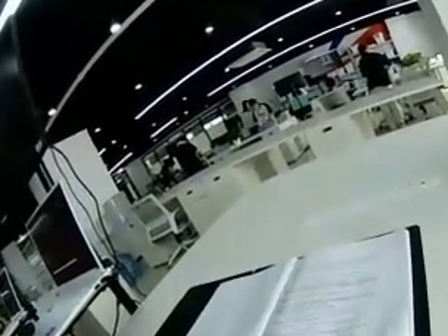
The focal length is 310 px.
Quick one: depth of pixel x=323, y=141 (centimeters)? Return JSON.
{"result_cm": 243.9}
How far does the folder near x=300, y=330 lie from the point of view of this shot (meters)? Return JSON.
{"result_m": 0.306}
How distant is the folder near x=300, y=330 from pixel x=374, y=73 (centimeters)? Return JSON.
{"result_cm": 457.0}
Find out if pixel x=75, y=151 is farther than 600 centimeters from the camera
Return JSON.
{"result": false}
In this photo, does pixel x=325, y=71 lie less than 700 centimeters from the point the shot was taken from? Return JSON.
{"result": true}
